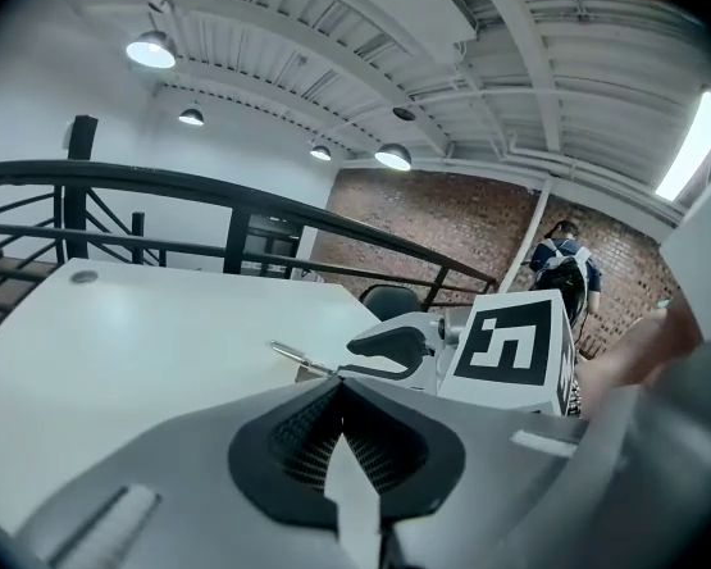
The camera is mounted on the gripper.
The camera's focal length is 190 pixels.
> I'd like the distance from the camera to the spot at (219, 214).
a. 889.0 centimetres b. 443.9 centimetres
b
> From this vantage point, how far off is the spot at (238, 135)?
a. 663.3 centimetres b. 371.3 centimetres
b
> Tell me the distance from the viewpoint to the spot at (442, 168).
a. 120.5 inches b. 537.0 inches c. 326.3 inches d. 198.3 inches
a
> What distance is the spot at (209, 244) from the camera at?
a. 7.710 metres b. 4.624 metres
b
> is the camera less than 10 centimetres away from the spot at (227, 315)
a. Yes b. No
b
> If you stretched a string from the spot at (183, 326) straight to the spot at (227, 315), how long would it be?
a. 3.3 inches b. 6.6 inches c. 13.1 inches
a
